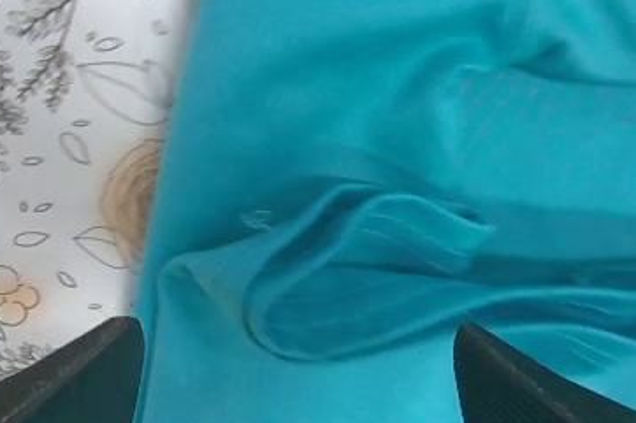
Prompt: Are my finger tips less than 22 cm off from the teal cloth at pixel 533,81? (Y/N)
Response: Y

